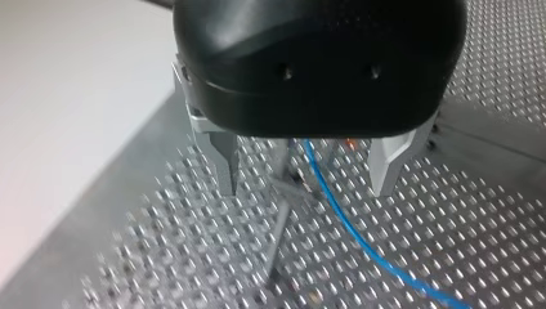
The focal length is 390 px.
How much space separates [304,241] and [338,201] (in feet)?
0.183

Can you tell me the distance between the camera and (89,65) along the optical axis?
0.484m

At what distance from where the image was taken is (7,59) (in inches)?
18.40

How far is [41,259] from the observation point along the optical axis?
0.297 meters

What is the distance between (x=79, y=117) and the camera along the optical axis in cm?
42.6

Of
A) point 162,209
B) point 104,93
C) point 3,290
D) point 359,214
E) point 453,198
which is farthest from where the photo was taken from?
point 104,93

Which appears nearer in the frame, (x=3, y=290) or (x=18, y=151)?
(x=3, y=290)

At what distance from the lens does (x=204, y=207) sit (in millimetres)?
345

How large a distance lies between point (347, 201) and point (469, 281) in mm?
124

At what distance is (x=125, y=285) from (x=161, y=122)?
17.0 cm

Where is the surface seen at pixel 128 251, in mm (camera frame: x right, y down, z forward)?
(-118, 67, 310)

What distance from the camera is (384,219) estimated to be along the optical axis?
365 millimetres

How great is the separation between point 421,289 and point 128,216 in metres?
0.252

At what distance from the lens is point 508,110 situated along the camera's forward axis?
503 mm

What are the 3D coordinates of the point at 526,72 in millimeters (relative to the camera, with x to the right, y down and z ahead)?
(358, -135, 565)

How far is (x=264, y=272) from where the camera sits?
0.313 m

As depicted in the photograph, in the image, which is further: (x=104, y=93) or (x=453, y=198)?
(x=104, y=93)
